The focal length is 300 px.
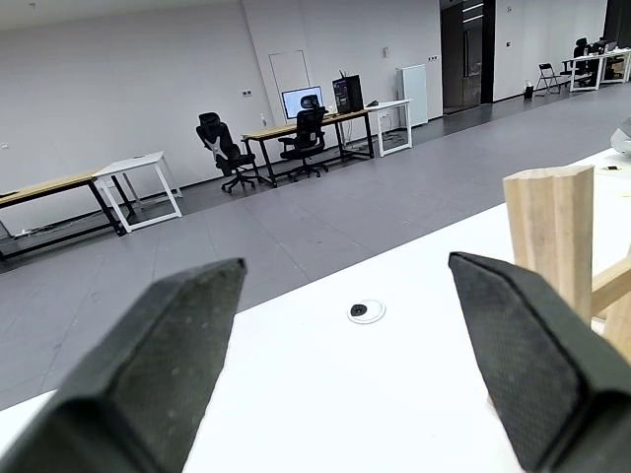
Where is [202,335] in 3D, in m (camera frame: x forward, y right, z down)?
(0.073, -0.030, 0.020)

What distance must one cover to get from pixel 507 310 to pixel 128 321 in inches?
3.16

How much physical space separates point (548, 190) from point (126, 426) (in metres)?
0.221

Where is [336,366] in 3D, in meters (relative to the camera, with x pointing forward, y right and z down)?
(0.390, 0.014, 0.148)

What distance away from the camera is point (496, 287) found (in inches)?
2.84

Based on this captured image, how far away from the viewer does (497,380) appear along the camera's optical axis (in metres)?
0.074

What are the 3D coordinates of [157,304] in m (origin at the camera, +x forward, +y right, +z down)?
(0.062, -0.035, 0.011)

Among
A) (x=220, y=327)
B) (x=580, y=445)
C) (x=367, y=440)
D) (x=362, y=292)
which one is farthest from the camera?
(x=362, y=292)

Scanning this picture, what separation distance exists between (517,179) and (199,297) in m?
0.200

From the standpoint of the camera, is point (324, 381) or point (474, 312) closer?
point (474, 312)

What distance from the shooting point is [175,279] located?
7.0cm

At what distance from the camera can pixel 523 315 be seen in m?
0.063

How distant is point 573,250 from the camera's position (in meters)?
0.183

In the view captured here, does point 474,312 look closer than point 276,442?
Yes

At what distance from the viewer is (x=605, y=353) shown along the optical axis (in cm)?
5.1

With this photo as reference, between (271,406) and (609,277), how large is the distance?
13.78 inches

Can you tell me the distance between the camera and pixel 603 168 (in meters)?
0.762

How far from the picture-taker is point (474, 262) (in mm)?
83

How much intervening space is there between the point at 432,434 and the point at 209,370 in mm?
292

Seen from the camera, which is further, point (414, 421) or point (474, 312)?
point (414, 421)

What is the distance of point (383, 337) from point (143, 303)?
1.269 feet

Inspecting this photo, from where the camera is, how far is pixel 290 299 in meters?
0.519

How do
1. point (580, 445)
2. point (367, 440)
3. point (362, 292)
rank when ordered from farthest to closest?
point (362, 292) → point (367, 440) → point (580, 445)
